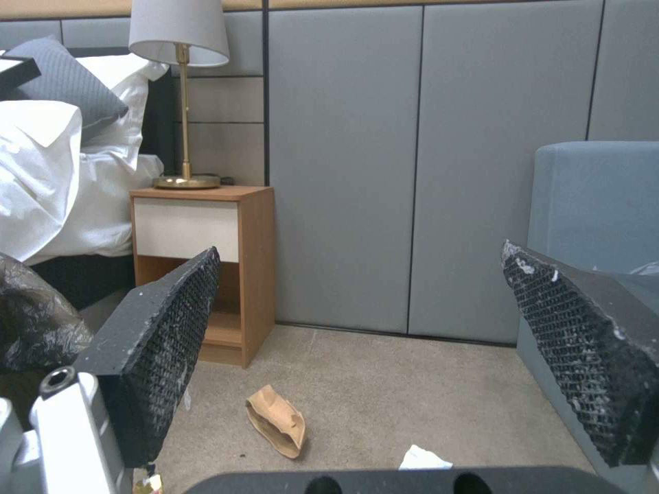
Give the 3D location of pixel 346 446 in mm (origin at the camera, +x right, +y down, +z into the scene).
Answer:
(37, 358, 796)

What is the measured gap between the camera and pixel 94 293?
0.981 meters

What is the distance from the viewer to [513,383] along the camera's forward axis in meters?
1.053

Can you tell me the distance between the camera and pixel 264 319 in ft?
3.971

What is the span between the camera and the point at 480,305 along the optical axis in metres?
1.197

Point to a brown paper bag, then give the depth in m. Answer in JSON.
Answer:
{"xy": [275, 420], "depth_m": 0.811}

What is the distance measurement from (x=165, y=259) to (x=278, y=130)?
53.6 cm

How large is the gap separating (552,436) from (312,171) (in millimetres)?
935

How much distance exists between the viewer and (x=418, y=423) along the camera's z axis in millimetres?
877

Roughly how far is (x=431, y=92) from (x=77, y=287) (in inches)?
45.96

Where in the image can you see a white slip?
(424,458)

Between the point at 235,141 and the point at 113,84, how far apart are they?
41.7 centimetres

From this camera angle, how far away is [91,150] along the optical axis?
3.273 feet

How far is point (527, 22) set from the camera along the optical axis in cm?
103.8

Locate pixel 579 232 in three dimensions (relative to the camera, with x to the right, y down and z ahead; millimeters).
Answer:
(699, -32, 926)

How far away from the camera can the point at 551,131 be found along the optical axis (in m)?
1.067
